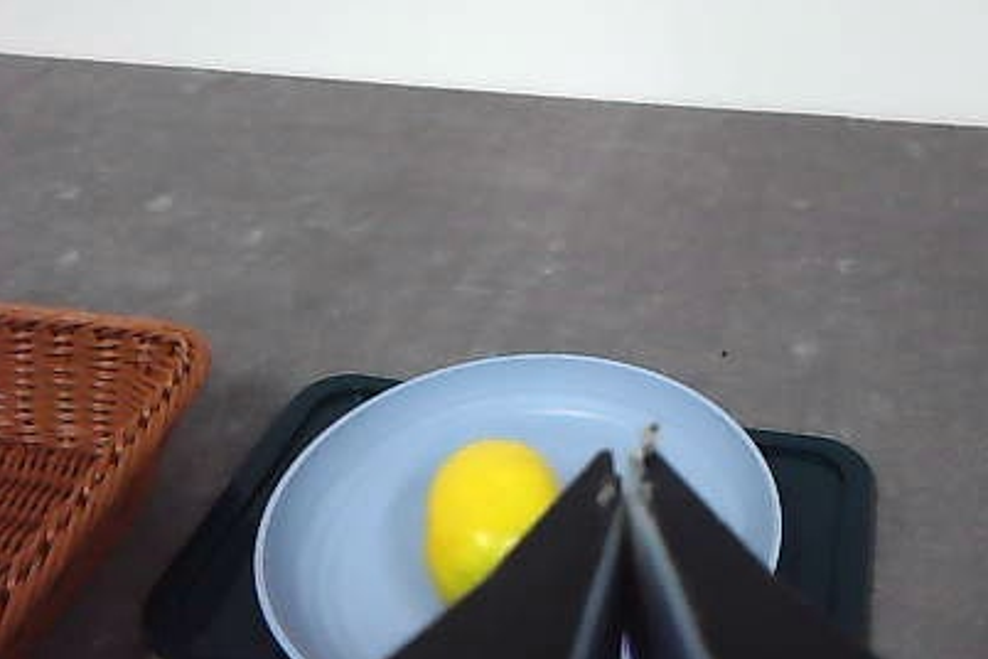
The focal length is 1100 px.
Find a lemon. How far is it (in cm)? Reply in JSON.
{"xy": [497, 485], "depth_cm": 39.7}
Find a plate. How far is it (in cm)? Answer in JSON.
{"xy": [345, 591], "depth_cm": 42.3}
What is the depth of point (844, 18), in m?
0.760
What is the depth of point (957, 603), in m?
0.429
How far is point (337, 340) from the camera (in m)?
0.577
